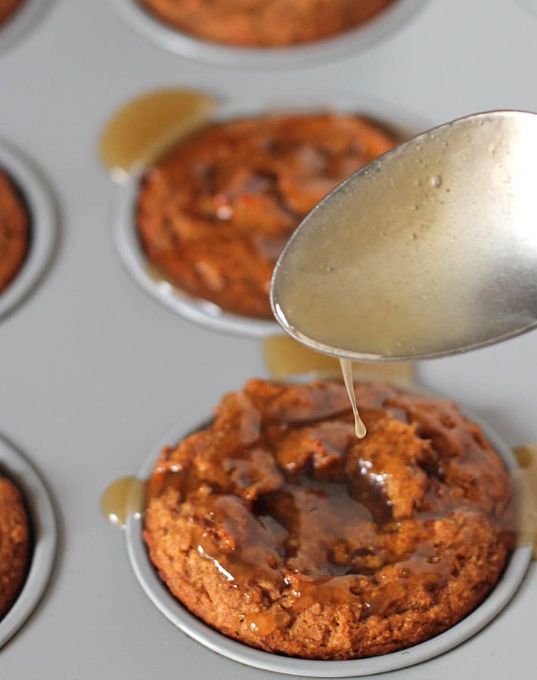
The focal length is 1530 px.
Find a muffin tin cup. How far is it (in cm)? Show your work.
Location: (225, 114)
Edge pixels: (144, 289), (357, 94)
Apparent size = sqrt((357 - 144)^2 + (289 - 94)^2) = 289 px
True size ≈ 6.2 cm
Distance = focal length * true size / apparent size = 1530 * 6.2 / 289 = 32.8 cm
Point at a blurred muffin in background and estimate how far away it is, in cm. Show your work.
Location: (245, 199)
Edge pixels: (156, 267), (361, 117)
Apparent size = sqrt((361 - 156)^2 + (267 - 117)^2) = 254 px
True size ≈ 5.4 cm
Distance = focal length * true size / apparent size = 1530 * 5.4 / 254 = 32.5 cm
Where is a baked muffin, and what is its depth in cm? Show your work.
Location: (331, 518)
Edge pixels: (147, 521), (510, 518)
Apparent size = sqrt((510 - 147)^2 + (521 - 518)^2) = 363 px
True size ≈ 6.5 cm
Distance = focal length * true size / apparent size = 1530 * 6.5 / 363 = 27.4 cm
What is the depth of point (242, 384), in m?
0.304
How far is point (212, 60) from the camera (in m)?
0.357
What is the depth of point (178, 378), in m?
0.306
